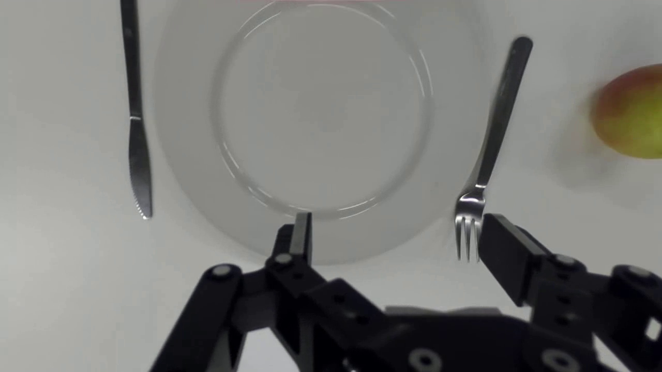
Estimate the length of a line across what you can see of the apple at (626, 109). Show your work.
Physical size ≈ 6.2 cm
Opposite edges: (626, 73), (626, 154)
Size in pixels = 154 − 73 = 81 px
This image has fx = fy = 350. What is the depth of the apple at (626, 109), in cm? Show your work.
Depth = focal length × physical size / size in pixels = 350 × 6.2 / 81 = 26.8 cm
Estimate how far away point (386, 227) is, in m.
0.309
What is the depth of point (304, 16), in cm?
27.4
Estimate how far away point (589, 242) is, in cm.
33.4
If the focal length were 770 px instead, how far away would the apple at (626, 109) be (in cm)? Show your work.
Depth = focal length × physical size / size in pixels = 770 × 6.2 / 81 = 58.9 cm
